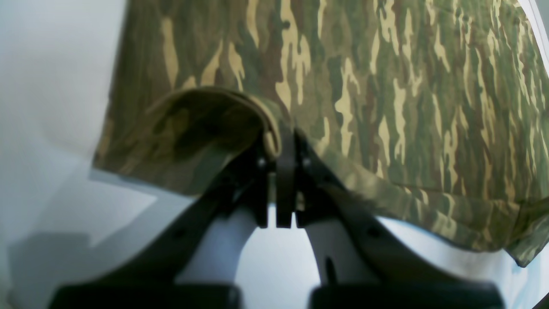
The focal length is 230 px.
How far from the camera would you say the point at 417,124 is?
28.1cm

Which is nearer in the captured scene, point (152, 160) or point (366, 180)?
point (152, 160)

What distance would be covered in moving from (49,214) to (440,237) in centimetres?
38.5

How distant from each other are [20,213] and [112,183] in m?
0.053

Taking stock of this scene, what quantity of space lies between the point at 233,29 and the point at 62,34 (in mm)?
127

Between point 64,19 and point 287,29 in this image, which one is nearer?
point 64,19

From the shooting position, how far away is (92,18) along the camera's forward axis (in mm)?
170

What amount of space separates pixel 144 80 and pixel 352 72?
0.202m

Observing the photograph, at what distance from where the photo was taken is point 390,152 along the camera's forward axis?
26.3 cm

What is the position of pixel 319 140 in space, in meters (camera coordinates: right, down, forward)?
(0.040, -0.016, 0.231)

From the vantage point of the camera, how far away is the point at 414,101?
283 millimetres

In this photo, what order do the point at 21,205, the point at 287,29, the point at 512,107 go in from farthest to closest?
the point at 512,107
the point at 287,29
the point at 21,205

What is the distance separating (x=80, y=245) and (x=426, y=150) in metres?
0.345

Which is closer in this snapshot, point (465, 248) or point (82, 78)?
point (82, 78)

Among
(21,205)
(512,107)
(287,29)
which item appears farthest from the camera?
(512,107)

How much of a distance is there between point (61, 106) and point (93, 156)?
0.040m

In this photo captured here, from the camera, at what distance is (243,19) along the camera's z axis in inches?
8.50

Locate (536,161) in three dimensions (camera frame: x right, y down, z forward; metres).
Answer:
(0.419, 0.008, 0.371)

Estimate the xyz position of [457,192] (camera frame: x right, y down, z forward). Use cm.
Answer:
(22.8, 4.6, 29.5)

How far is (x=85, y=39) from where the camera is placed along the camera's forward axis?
0.550ft

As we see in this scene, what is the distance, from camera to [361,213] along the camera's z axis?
7.0 cm

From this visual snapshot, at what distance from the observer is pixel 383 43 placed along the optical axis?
27.5 cm

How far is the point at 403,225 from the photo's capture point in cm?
27.1
